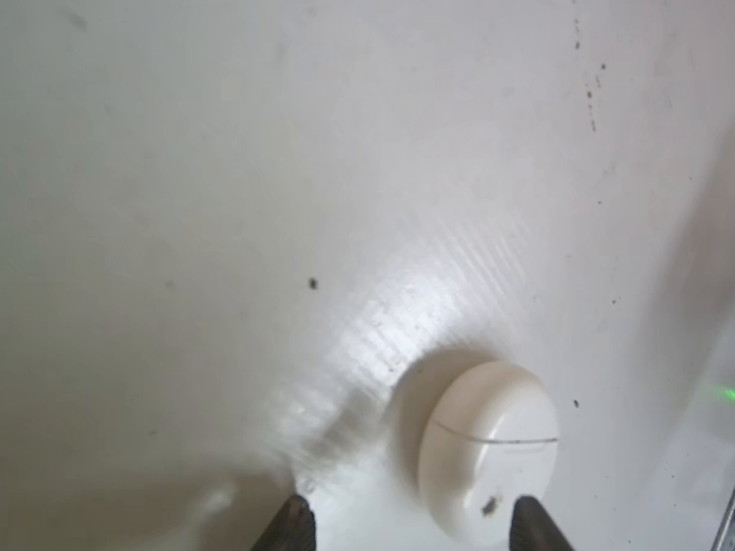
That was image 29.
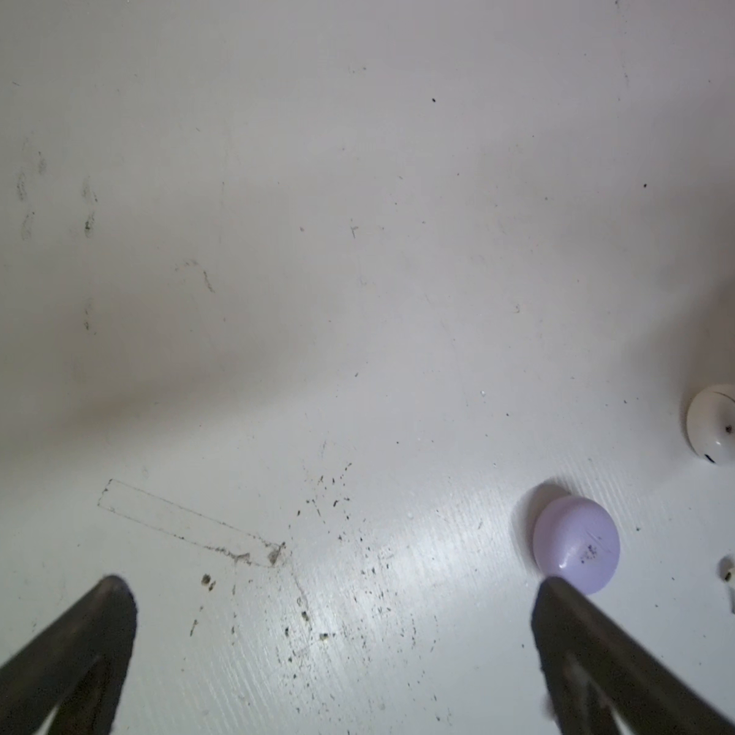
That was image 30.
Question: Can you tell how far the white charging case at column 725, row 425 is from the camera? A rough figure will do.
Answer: Approximately 26 cm.

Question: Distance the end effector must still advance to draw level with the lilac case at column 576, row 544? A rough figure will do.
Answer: Around 9 cm forward.

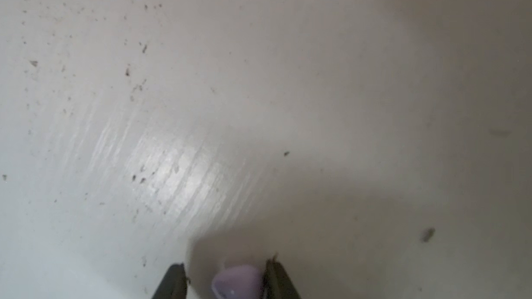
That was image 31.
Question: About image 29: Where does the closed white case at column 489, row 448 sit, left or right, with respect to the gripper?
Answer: Right, judging by the image.

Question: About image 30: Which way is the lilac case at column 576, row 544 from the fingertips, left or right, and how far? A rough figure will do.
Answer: 13 cm right, approximately.

